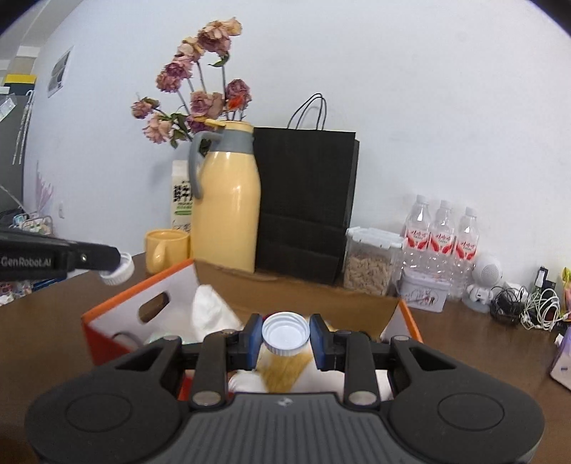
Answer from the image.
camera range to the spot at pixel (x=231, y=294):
406 mm.
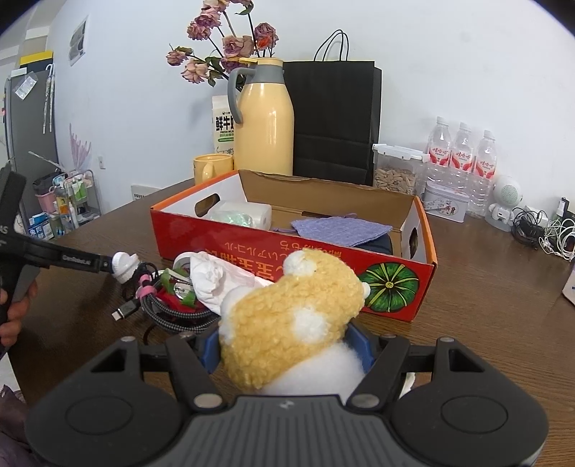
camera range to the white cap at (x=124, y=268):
240 mm.
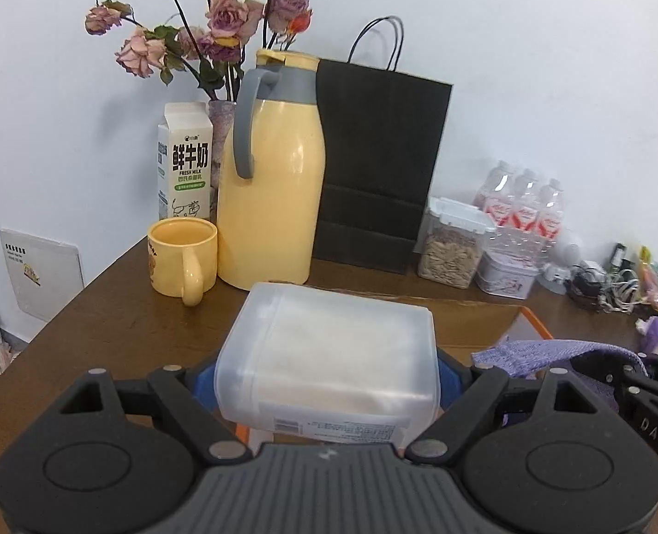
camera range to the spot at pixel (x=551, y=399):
70 mm.
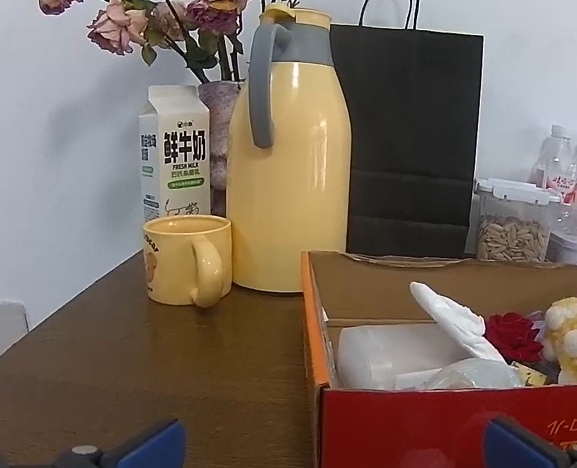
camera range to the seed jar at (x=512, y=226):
576 mm.
